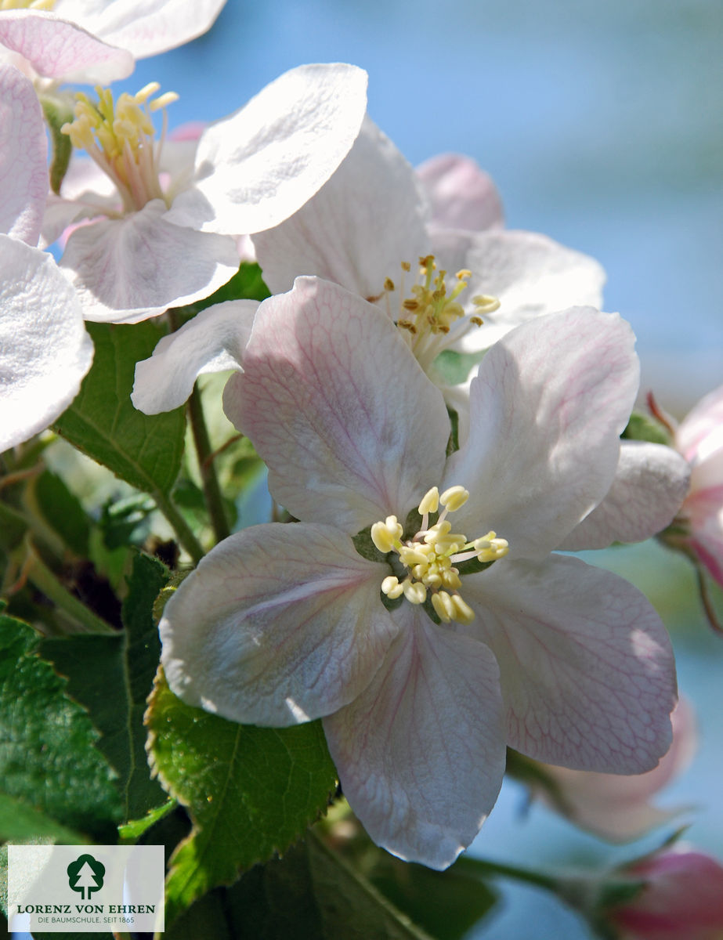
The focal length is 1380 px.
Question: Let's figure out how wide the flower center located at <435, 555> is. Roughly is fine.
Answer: 1cm

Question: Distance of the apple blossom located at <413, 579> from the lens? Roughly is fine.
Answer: 11cm

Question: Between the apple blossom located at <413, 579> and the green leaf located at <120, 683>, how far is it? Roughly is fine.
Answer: 3cm

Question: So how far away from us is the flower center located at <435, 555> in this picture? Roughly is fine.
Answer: 11cm

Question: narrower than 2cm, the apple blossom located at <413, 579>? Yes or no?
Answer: no

